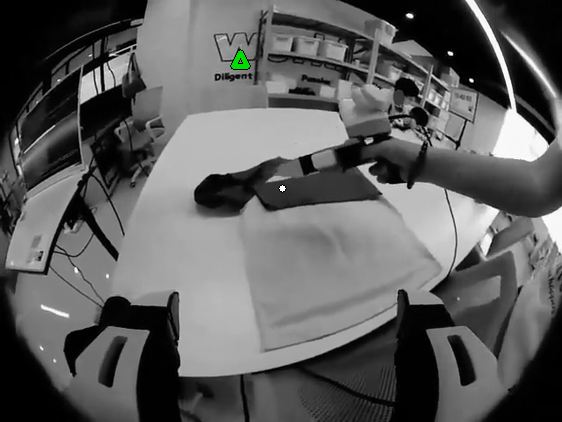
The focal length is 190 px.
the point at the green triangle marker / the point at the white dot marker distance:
262 cm
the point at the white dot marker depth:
41 cm
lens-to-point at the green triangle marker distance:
191 cm
